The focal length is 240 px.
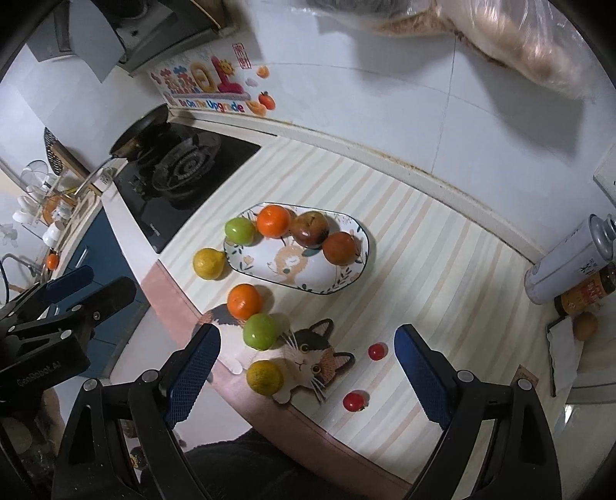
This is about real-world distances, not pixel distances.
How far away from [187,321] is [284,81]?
565 mm

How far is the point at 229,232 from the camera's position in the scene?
17.02 inches

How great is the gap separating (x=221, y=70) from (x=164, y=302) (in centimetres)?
64.3

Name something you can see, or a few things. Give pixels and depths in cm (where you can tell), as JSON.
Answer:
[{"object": "cat-print mat", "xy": [308, 354], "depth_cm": 36.5}, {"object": "green apple", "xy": [261, 331], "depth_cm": 34.8}, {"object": "spray can", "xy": [566, 262]}, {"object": "oval floral plate", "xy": [339, 283], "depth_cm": 38.8}, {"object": "yellow citrus", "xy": [265, 377], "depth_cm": 31.3}, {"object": "lemon", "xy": [209, 264], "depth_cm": 41.3}]

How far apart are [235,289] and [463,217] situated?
46.2 centimetres

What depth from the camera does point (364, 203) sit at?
0.462 meters

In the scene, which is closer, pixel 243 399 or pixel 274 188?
pixel 243 399

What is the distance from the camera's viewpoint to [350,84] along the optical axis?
0.343 metres

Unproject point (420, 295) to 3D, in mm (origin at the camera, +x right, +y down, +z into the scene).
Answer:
(194, 58, 367)

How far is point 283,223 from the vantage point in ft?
1.392

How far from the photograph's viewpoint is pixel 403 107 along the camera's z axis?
322mm

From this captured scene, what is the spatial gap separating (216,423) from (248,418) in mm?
993

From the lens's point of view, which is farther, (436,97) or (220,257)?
(220,257)

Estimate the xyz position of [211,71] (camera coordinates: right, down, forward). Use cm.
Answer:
(-28.6, -57.4, 50.4)

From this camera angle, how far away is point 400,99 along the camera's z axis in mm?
309

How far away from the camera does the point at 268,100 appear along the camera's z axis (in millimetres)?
519

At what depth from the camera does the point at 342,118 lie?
0.437m

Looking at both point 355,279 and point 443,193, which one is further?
point 443,193
